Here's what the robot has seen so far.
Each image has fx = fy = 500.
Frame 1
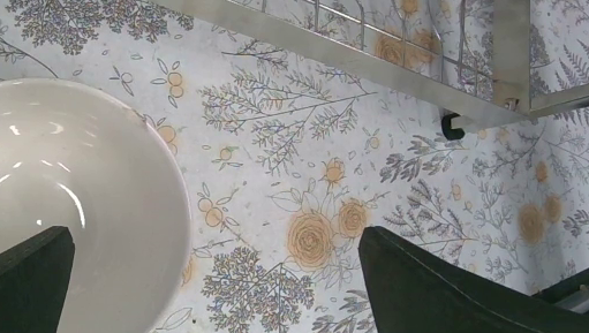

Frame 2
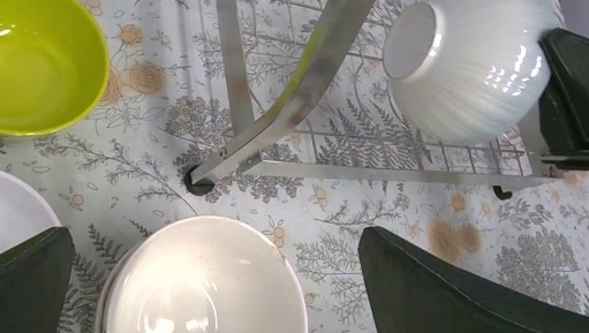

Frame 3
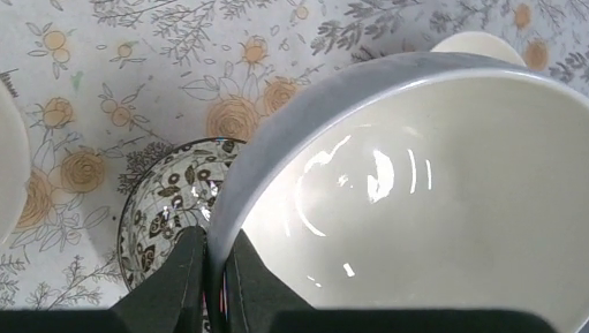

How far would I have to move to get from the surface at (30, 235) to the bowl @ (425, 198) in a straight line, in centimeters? Around 23.3 centimeters
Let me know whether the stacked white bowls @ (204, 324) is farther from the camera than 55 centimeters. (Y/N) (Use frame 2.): N
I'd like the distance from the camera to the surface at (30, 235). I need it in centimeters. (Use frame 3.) Around 28.5 centimeters
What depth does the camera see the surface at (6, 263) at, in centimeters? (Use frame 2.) Around 10.0 centimeters
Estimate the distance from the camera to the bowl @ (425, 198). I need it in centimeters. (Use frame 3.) Around 18.5 centimeters
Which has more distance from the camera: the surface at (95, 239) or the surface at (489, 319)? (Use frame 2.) The surface at (95, 239)
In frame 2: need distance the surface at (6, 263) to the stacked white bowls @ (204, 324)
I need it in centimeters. Around 22.7 centimeters
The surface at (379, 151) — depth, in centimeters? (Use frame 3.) Around 17.9 centimeters
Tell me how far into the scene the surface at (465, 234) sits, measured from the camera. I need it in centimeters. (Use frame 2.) Around 54.1 centimeters
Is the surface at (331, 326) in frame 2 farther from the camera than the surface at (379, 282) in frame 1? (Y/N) Y
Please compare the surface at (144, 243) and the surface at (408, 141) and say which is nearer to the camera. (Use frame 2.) The surface at (144, 243)
